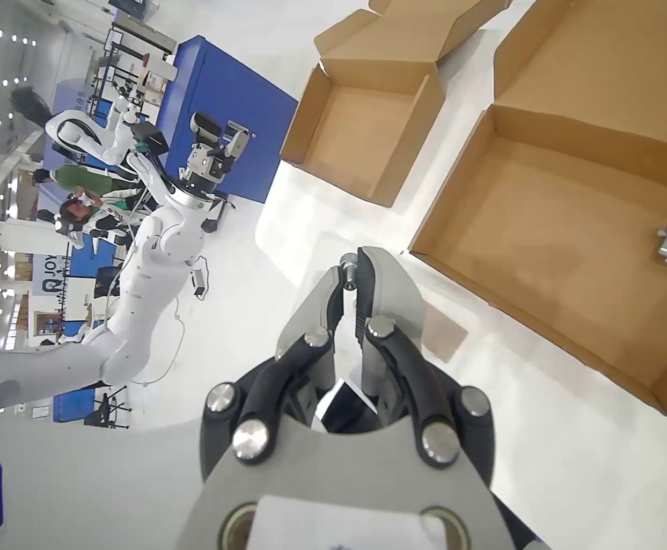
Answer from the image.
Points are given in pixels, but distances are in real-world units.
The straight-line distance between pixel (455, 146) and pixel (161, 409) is 402.8 cm.
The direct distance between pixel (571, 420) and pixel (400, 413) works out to 36.6 cm.
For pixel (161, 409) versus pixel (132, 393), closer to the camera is pixel (161, 409).
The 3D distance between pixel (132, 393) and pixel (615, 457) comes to 514.4 cm.
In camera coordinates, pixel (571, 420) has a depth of 28.5 cm.
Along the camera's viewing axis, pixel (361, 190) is 51.0 cm out.
